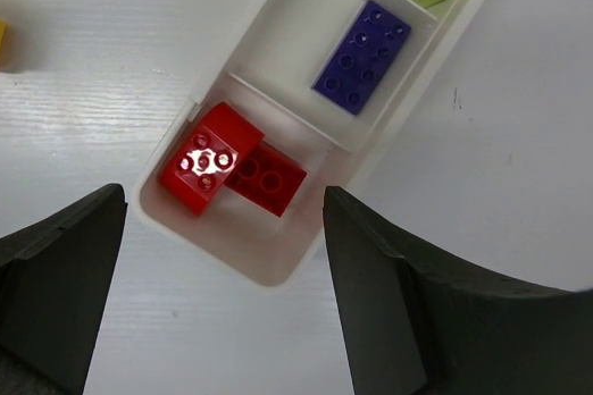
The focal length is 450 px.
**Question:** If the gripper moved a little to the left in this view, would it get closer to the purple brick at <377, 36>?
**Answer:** no

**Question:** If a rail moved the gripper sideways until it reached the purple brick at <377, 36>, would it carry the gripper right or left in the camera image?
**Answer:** right

